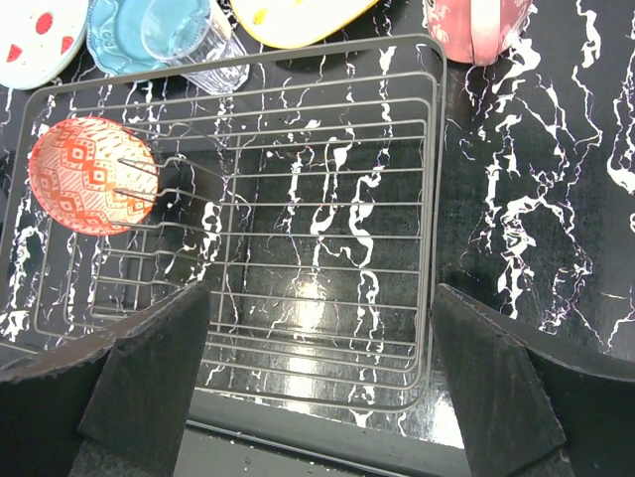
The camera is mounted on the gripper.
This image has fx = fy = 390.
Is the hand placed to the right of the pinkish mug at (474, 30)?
No.
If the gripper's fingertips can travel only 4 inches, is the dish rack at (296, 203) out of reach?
Yes.
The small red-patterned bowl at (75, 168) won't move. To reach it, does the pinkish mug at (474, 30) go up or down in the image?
down
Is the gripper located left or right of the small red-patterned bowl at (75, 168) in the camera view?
right
